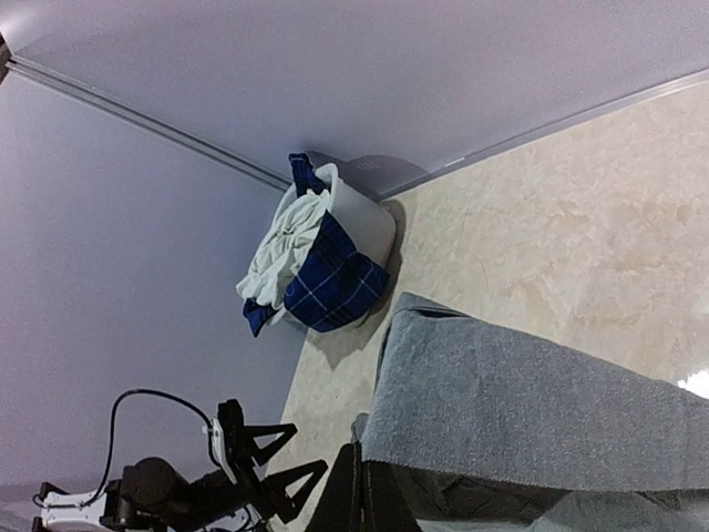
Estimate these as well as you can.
(1) Going by depth from the camera, is point (x=548, y=50) the nearer one relative to point (x=270, y=382)? Write 1 for yes and 0 for no.
Solution: 1
(2) distance from camera to point (x=185, y=519)? Answer in centimeters.
Solution: 33.8 cm
(3) Identify the one closer to the camera: point (x=464, y=220) or point (x=624, y=239).
Solution: point (x=624, y=239)
(4) Can you tell if point (x=99, y=492) is more than 17 cm away from the camera? Write 1 for yes and 0 for no.
Solution: 1
(5) need distance point (x=624, y=239) to point (x=99, y=492)
Answer in centimeters.
Solution: 67.7 cm
(6) the depth at point (x=70, y=62)? Answer in centimeters.
Solution: 54.6 cm
